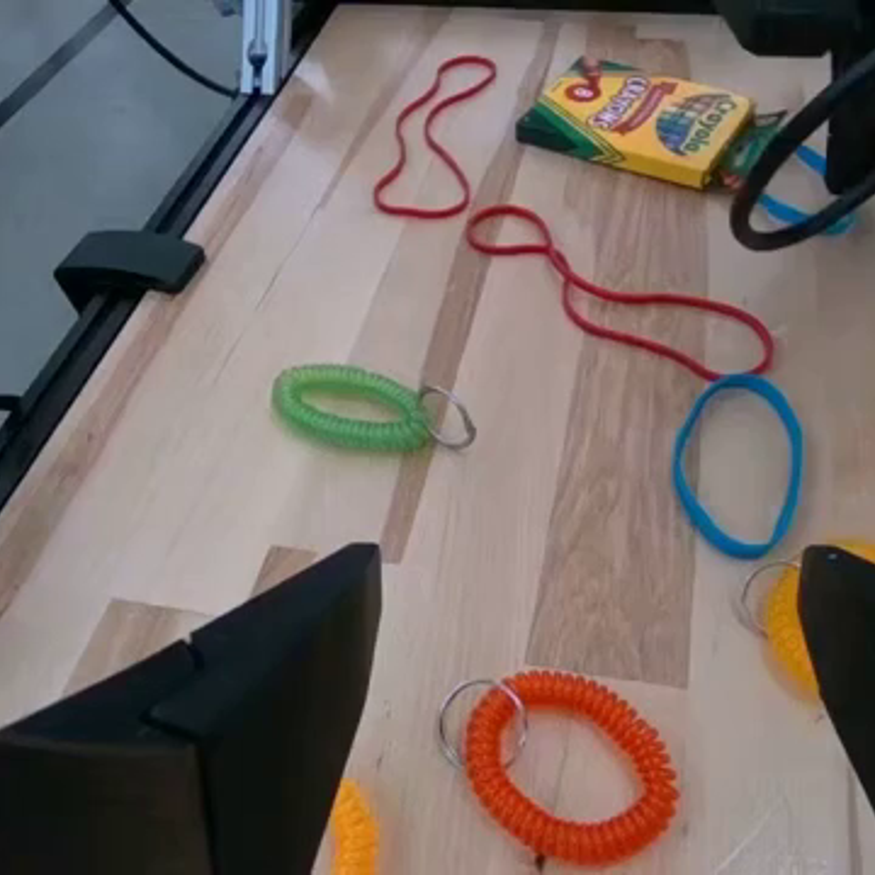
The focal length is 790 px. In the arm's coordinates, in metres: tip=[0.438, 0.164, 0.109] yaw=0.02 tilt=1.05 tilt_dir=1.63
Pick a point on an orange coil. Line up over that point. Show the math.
Orange coil: at (625, 834)
Spot straight below the gripper: (584, 812)
Offset right in the picture: about 0.010 m
Offset up in the picture: about -0.006 m
Picture right, in the arm's axes = (cos(yaw), sin(yaw)) = (cos(0.02), sin(0.02)) = (1.000, 0.020)
Picture up, in the arm's axes = (-sin(yaw), cos(yaw)) = (-0.020, 1.000)
Move = offset right * picture right + offset up * picture up = 0.010 * (1.000, 0.020) + (-0.006) * (-0.020, 1.000) = (0.010, -0.006) m
Target = tip + move = (0.438, 0.164) + (0.010, -0.006) = (0.448, 0.158) m
Distance to move = sqrt(0.010^2 + (-0.006)^2) = 0.012 m
Already lined up (within 0.02 m)? 0.012 < 0.02, so yes
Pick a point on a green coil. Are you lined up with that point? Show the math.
Green coil: at (399, 436)
Spot straight below the gripper: (584, 812)
Offset right in the picture: about -0.058 m
Offset up in the picture: about 0.120 m
Picture right, in the arm's axes = (cos(yaw), sin(yaw)) = (cos(0.02), sin(0.02)) = (1.000, 0.020)
Picture up, in the arm's axes = (-sin(yaw), cos(yaw)) = (-0.020, 1.000)
Move = offset right * picture right + offset up * picture up = -0.058 * (1.000, 0.020) + 0.120 * (-0.020, 1.000) = (-0.060, 0.119) m
Target = tip + move = (0.438, 0.164) + (-0.060, 0.119) = (0.378, 0.283) m
Distance to move = sqrt((-0.060)^2 + 0.119^2) = 0.133 m
Lined up (within 0.02 m)? 0.133 >= 0.02, so no
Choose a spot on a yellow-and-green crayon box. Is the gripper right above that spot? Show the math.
Yellow-and-green crayon box: at (630, 120)
Spot straight below the gripper: (584, 812)
Offset right in the picture: about 0.037 m
Offset up in the picture: about 0.298 m
Picture right, in the arm's axes = (cos(yaw), sin(yaw)) = (cos(0.02), sin(0.02)) = (1.000, 0.020)
Picture up, in the arm's axes = (-sin(yaw), cos(yaw)) = (-0.020, 1.000)
Move = offset right * picture right + offset up * picture up = 0.037 * (1.000, 0.020) + 0.298 * (-0.020, 1.000) = (0.031, 0.299) m
Target = tip + move = (0.438, 0.164) + (0.031, 0.299) = (0.469, 0.463) m
Distance to move = sqrt(0.031^2 + 0.299^2) = 0.301 m
Lined up (within 0.02 m)? 0.301 >= 0.02, so no
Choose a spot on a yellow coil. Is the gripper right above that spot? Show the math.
Yellow coil: at (356, 834)
Spot straight below the gripper: (584, 812)
Offset right in the picture: about -0.057 m
Offset up in the picture: about -0.006 m
Picture right, in the arm's axes = (cos(yaw), sin(yaw)) = (cos(0.02), sin(0.02)) = (1.000, 0.020)
Picture up, in the arm's axes = (-sin(yaw), cos(yaw)) = (-0.020, 1.000)
Move = offset right * picture right + offset up * picture up = -0.057 * (1.000, 0.020) + (-0.006) * (-0.020, 1.000) = (-0.057, -0.007) m
Target = tip + move = (0.438, 0.164) + (-0.057, -0.007) = (0.381, 0.157) m
Distance to move = sqrt((-0.057)^2 + (-0.007)^2) = 0.057 m
Lined up (within 0.02 m)? 0.057 >= 0.02, so no
